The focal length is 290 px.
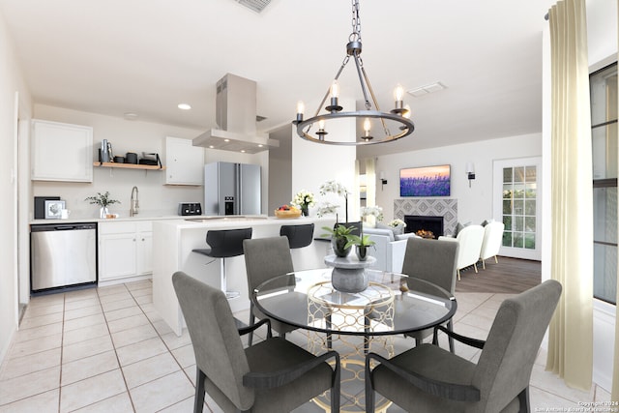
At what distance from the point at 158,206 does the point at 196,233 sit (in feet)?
9.42

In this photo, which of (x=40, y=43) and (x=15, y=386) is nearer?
(x=15, y=386)

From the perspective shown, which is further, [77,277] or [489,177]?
[489,177]

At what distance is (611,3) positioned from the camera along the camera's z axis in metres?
1.82

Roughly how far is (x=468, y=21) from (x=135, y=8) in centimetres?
258

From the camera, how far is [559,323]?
1970 mm

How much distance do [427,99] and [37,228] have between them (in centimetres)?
531

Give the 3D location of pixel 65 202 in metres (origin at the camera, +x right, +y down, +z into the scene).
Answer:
(-3.64, -0.06, 4.37)

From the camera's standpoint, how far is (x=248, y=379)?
1005 mm

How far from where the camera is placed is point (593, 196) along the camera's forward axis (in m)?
2.06

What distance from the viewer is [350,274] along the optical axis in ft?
5.59

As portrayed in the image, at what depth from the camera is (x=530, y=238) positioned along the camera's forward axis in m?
6.02

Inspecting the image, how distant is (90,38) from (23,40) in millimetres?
636

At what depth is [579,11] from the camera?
6.09ft

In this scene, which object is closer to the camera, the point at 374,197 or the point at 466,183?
the point at 466,183

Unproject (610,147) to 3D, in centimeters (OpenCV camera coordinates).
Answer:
(199, -39, 194)

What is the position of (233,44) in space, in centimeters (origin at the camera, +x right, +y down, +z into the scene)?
(-69, -149, 268)

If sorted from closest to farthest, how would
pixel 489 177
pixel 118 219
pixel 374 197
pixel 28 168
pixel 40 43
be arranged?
pixel 40 43, pixel 28 168, pixel 118 219, pixel 489 177, pixel 374 197

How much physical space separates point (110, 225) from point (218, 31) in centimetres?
315

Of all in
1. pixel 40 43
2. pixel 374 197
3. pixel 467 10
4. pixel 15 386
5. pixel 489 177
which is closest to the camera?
pixel 15 386

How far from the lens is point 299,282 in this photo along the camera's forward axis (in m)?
2.00

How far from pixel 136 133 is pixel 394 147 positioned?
18.6ft

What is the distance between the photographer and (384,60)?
297 cm
